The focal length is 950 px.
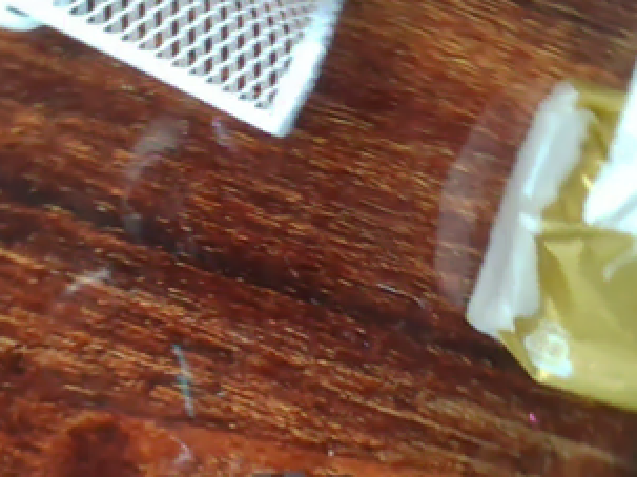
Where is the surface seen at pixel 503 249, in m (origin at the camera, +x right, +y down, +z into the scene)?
(0.060, 0.003, 0.308)

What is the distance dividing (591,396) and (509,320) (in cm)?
4.3

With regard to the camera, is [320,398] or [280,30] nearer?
[280,30]

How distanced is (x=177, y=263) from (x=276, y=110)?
3.46 inches

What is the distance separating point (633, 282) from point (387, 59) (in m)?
0.109

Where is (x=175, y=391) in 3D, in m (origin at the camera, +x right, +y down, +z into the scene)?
(-0.050, 0.054, 0.332)

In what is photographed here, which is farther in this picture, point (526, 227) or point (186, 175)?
point (186, 175)

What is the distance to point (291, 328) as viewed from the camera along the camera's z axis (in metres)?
0.334

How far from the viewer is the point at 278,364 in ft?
1.099

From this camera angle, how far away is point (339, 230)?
1.086 feet

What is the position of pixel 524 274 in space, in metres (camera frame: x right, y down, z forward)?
(0.064, 0.011, 0.299)

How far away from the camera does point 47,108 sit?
1.031 feet

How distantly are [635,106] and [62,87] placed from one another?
0.189 metres

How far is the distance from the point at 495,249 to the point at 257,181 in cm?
8.3

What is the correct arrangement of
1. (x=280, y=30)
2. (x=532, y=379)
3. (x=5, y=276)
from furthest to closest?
(x=532, y=379), (x=5, y=276), (x=280, y=30)

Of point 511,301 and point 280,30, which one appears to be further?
point 511,301

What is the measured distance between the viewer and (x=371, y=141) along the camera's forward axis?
0.328 metres

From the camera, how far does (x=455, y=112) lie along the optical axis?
0.330 m

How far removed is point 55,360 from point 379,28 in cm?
15.9

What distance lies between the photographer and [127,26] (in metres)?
0.254

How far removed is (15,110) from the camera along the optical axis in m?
0.313

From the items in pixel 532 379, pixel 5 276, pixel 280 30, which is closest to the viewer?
pixel 280 30

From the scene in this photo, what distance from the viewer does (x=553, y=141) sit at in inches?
12.05
